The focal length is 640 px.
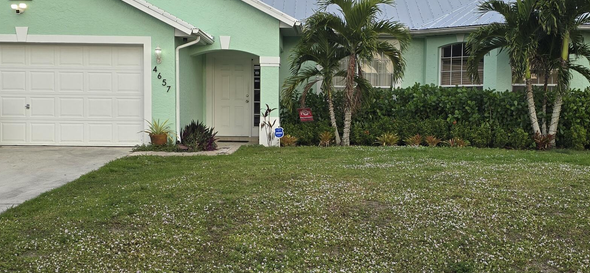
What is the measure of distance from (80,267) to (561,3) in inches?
442

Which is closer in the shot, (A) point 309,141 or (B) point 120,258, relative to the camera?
(B) point 120,258

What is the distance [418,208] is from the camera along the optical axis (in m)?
6.66

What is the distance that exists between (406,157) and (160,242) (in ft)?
20.9

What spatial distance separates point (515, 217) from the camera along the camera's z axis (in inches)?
247

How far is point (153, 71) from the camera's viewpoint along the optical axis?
1310 centimetres

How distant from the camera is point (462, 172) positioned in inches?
351

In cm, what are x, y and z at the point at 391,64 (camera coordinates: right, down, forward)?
(257, -192, 1682)

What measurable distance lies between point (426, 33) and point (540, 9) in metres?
3.69

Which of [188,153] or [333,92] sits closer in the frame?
[188,153]

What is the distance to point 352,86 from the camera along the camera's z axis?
46.2 ft

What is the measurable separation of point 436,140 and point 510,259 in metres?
9.40

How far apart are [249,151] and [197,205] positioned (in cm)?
593

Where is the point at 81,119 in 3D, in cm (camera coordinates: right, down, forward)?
(-436, -34, 1329)

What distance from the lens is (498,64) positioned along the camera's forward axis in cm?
1615

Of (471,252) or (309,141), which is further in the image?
(309,141)

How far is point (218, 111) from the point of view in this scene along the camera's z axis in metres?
16.6

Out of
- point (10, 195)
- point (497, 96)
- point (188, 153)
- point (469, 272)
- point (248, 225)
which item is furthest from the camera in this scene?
point (497, 96)

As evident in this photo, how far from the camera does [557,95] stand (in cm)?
1382

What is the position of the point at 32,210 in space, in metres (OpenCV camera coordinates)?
(-2.81, 0.79, 7.00)

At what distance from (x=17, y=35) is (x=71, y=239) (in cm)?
855

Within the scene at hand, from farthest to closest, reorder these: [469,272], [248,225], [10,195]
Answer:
[10,195], [248,225], [469,272]

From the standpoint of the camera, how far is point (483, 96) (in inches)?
581
